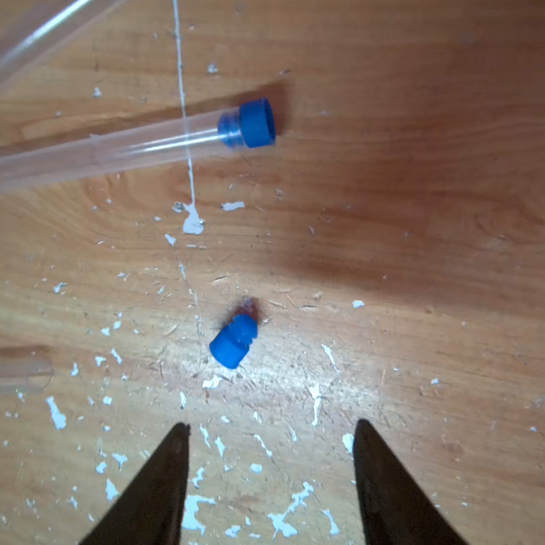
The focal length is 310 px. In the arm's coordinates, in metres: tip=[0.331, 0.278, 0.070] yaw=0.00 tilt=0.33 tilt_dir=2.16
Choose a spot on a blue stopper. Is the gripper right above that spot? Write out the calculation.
Blue stopper: pixel (229, 347)
Spot straight below the gripper: (297, 354)
Error right in the image ~ -0.028 m
Error up in the image ~ 0.008 m
Image right, in the arm's axes = (cos(yaw), sin(yaw)) = (cos(0.00), sin(0.00)) = (1.000, 0.000)
Image up, in the arm's axes = (-sin(yaw), cos(yaw)) = (0.000, 1.000)
Move = error right * image right + error up * image up = -0.028 * (1.000, 0.000) + 0.008 * (0.000, 1.000) = (-0.028, 0.008) m
Goal = tip + move = (0.331, 0.278) + (-0.028, 0.008) = (0.303, 0.286) m
Length of the move = sqrt((-0.028)**2 + 0.008**2) = 0.029 m
Lined up (within 0.02 m)? 0.029 >= 0.02, so no
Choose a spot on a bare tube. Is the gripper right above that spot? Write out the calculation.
Bare tube: pixel (46, 27)
Spot straight below the gripper: (297, 354)
Error right in the image ~ -0.115 m
Error up in the image ~ 0.138 m
Image right, in the arm's axes = (cos(yaw), sin(yaw)) = (cos(0.00), sin(0.00)) = (1.000, 0.000)
Image up, in the arm's axes = (-sin(yaw), cos(yaw)) = (0.000, 1.000)
Move = error right * image right + error up * image up = -0.115 * (1.000, 0.000) + 0.138 * (0.000, 1.000) = (-0.115, 0.138) m
Goal = tip + move = (0.331, 0.278) + (-0.115, 0.138) = (0.216, 0.416) m
Length of the move = sqrt((-0.115)**2 + 0.138**2) = 0.180 m
Lined up (within 0.02 m)? 0.180 >= 0.02, so no
